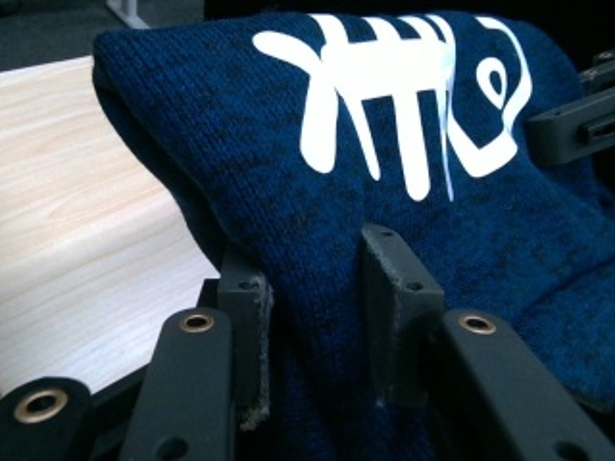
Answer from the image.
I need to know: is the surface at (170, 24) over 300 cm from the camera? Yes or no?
no
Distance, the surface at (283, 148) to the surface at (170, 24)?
194.5 cm
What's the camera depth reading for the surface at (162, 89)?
7.6 cm
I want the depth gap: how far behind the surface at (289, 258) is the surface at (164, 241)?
23.1 cm
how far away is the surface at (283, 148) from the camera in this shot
8.5 cm
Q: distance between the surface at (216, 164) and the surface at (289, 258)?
2.3 cm
